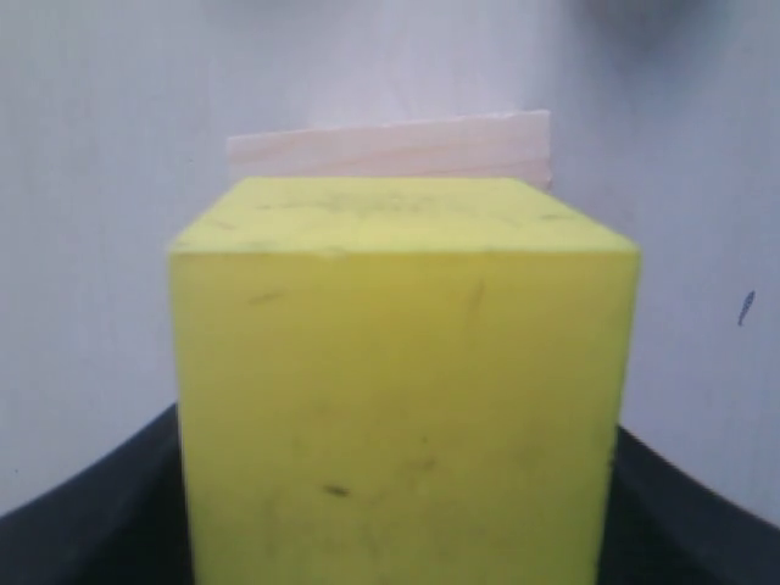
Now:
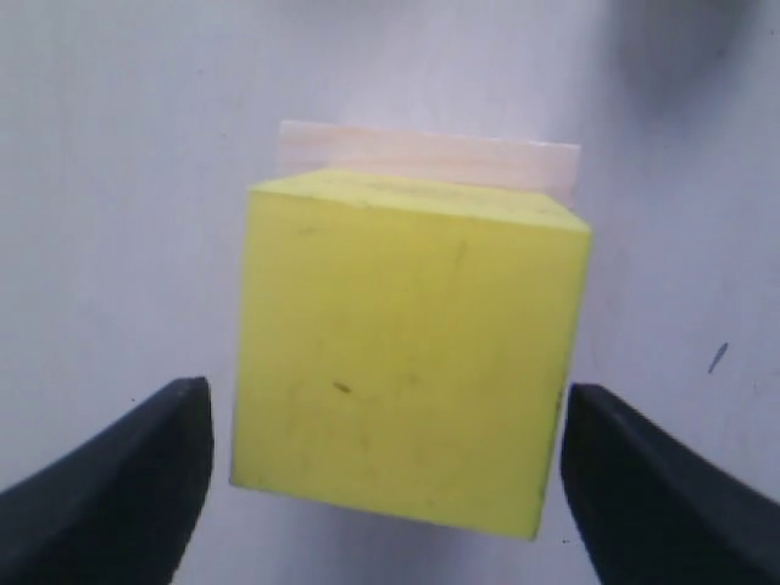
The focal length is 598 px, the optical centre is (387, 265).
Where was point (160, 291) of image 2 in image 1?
[156, 329]
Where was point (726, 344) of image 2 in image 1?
[753, 292]
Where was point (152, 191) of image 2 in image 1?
[131, 229]
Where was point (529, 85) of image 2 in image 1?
[497, 53]
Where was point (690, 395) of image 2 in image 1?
[722, 352]
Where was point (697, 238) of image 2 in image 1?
[703, 185]
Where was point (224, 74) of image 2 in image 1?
[181, 97]
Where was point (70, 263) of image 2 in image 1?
[62, 315]
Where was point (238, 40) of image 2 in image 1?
[188, 59]
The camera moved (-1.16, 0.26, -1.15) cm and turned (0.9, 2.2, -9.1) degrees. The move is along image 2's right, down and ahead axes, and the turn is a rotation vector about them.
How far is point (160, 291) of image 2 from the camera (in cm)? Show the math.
In image 1: (156, 329)
Lens distortion: small
Corrected for the turn = (156, 329) rotated by (-0.9, -2.2, 9.1) degrees = (121, 300)
Shift in x = 121 - 160 = -39 px
Pixels from centre = 121 - 387 = -266 px
Depth = (focal length * move right - pixels from centre * move ahead) / shift = (598 * (-1.16) - (-266) * (-1.15)) / (-39) = (-693.68 - 305.9) / (-39) = -999.58 / (-39) = 25.6 cm
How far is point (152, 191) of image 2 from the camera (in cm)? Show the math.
In image 1: (131, 229)
Lens distortion: small
Corrected for the turn = (131, 229) rotated by (-0.9, -2.2, 9.1) degrees = (112, 195)
Shift in x = 112 - 152 = -40 px
Pixels from centre = 112 - 387 = -275 px
Depth = (focal length * move right - pixels from centre * move ahead) / shift = (598 * (-1.16) - (-275) * (-1.15)) / (-40) = (-693.68 - 316.25) / (-40) = -1009.93 / (-40) = 25.2 cm
